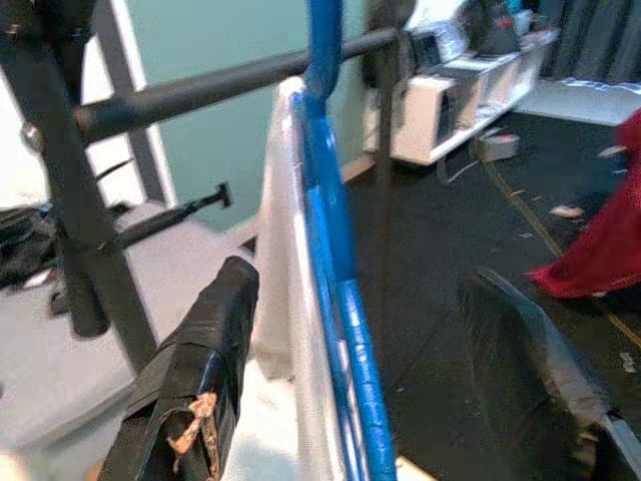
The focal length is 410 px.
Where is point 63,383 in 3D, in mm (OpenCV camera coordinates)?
(-412, 234, 645)

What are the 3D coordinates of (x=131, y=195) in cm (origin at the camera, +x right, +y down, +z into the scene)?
(-50.4, -10.8, 107.4)

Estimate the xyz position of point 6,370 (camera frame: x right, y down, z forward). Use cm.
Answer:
(-50.9, 21.6, 65.4)

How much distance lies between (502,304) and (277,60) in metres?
0.217

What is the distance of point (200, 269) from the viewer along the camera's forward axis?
0.857 metres

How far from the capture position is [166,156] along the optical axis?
3.740ft

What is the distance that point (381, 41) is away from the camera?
14.28 inches

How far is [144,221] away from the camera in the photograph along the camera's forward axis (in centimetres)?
96.7

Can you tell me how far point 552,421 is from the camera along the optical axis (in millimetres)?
65

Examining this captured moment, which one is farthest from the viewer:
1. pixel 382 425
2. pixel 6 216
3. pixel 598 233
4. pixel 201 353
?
pixel 598 233

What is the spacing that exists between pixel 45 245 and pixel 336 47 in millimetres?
898

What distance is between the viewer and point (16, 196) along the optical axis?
85.8cm

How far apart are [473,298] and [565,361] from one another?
0.099ft

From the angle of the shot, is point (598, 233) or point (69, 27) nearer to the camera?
point (69, 27)

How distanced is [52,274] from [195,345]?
93.5 centimetres

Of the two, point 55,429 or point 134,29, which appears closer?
point 55,429

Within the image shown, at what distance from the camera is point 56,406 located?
0.623 meters

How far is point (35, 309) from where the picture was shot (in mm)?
772

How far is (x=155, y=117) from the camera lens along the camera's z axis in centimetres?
19.0

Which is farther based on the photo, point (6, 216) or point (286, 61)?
point (6, 216)

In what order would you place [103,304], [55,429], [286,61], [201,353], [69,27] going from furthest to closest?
1. [55,429]
2. [286,61]
3. [103,304]
4. [69,27]
5. [201,353]

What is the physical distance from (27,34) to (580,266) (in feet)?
4.144
